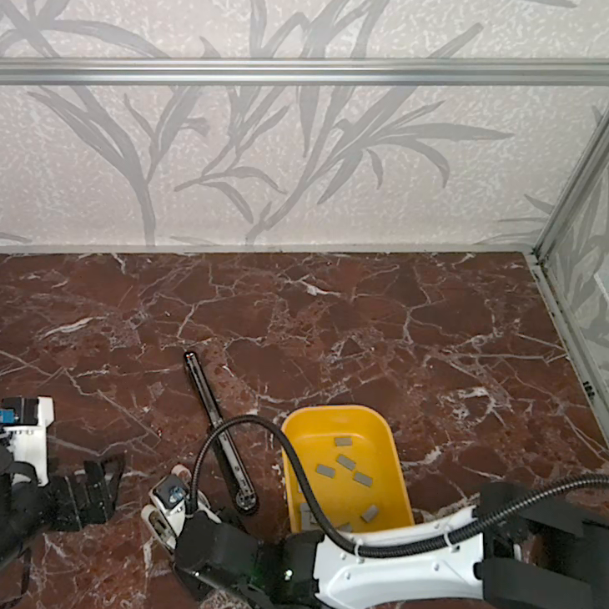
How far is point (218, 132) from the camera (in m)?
1.079
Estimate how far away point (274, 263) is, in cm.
122.3
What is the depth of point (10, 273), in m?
1.204
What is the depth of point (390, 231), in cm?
126.0
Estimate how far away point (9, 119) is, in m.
1.048
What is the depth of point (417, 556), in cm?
51.2
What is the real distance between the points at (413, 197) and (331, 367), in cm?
38.8
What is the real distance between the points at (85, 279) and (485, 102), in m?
0.790
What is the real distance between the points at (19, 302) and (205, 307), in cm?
35.1
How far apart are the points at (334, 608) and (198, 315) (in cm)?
63.5
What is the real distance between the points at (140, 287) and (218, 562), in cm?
65.4
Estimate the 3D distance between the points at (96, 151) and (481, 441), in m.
0.816
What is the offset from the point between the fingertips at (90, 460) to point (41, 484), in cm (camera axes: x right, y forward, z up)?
-2.8, -10.1, 0.1
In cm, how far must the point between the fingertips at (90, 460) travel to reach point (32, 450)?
10.7
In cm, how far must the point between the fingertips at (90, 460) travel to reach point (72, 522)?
10.8
